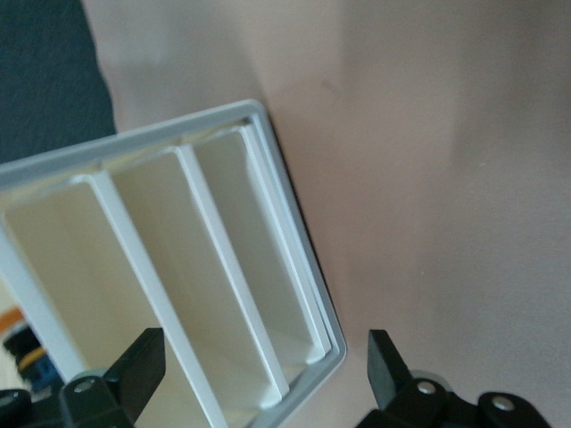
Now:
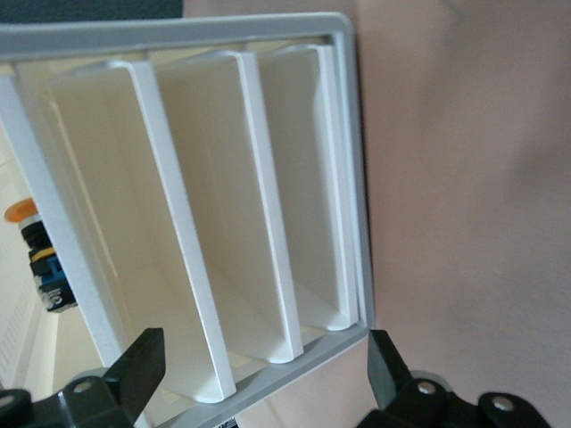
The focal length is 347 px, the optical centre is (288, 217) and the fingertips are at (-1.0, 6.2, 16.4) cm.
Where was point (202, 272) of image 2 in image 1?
[183, 338]
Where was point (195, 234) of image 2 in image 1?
[170, 304]
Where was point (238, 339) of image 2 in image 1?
[228, 396]
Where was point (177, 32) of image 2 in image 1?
[123, 143]
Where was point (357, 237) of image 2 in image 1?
[310, 272]
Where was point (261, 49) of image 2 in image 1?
[195, 140]
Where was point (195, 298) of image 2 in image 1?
[181, 362]
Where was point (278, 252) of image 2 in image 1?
[246, 302]
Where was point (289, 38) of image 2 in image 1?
[216, 127]
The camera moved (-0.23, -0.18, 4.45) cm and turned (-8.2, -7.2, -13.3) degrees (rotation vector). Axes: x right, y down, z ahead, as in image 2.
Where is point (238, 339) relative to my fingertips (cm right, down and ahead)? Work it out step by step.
Match in image 1: (228, 396)
Lens distortion: small
Without the rotation = (228, 396) rotated by (8.2, 7.2, 13.3) degrees = (243, 323)
Parallax in y = 323 - 339 = -16 px
Pixels from centre = 323 - 217 = 106 px
Depth = (focal length * move down - pixels from centre * move ahead) / parallax = (347 * (-0.18) - 106 * 4.45) / (-16) = (-62.46 - 471.7) / (-16) = -534.16 / (-16) = 33.4 cm
Right of the camera = (x - centre x) * depth / focal length = (238 - 288) * 33.4 / 347 = -4.8 cm
Down from the camera = (y - centre y) * depth / focal length = (339 - 217) * 33.4 / 347 = 11.7 cm
From the fingertips = (right, down, depth) - fingertips = (-4.8, 11.7, 33.4) - (-1.0, 6.2, 16.4) = (-3.8, 5.5, 17.0) cm
Between the fingers? no
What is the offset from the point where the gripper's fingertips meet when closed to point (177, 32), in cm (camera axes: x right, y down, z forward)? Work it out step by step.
Match in image 1: (123, 143)
Lens distortion: small
Without the rotation = (123, 143) rotated by (8.2, 7.2, 13.3) degrees = (194, 63)
Parallax in y = 63 - 32 = 31 px
Pixels from centre = 63 - 217 = -154 px
Depth = (focal length * move down - pixels from centre * move ahead) / parallax = (347 * (-0.18) - (-154) * 4.45) / 31 = (-62.46 - (-685.3)) / 31 = 622.84 / 31 = 20.1 cm
Right of the camera: about -6.5 cm
Down from the camera: about -10.9 cm
From the fingertips = (right, down, depth) - fingertips = (-6.5, -10.9, 20.1) - (-1.0, 6.2, 16.4) = (-5.5, -17.1, 3.7) cm
Between the fingers? no
